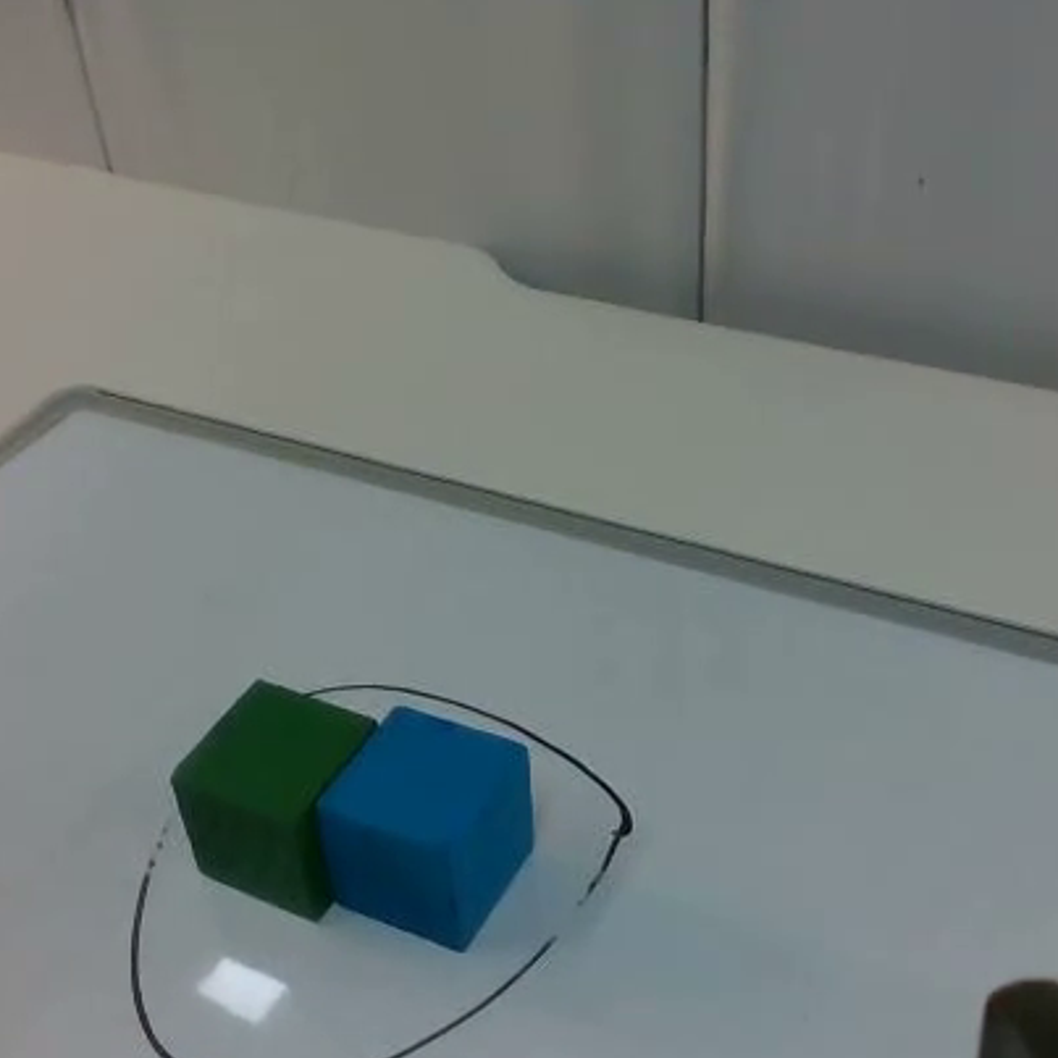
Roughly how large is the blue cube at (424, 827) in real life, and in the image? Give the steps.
Actual size ≈ 6.9 cm
Endpoints: (387, 923), (464, 725)
Apparent size = √((464 − 387)² + (923 − 725)²) = 212 px
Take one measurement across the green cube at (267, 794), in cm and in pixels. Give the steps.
Actual size ≈ 6.7 cm
Endpoints: (235, 887), (301, 696)
Apparent size = √((301 − 235)² + (887 − 696)²) = 202 px
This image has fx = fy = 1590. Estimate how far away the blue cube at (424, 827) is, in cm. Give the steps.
Depth = focal length × actual size / apparent size = 1590 × 6.9 / 212 = 51.8 cm
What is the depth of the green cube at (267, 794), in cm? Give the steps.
Depth = focal length × actual size / apparent size = 1590 × 6.7 / 202 = 52.7 cm
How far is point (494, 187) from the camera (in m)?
0.871
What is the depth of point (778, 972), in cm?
49.8
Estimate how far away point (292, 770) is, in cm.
50.6
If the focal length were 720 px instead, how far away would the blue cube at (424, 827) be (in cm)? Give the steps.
Depth = focal length × actual size / apparent size = 720 × 6.9 / 212 = 23.4 cm
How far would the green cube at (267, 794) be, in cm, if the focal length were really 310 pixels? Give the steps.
Depth = focal length × actual size / apparent size = 310 × 6.7 / 202 = 10.3 cm
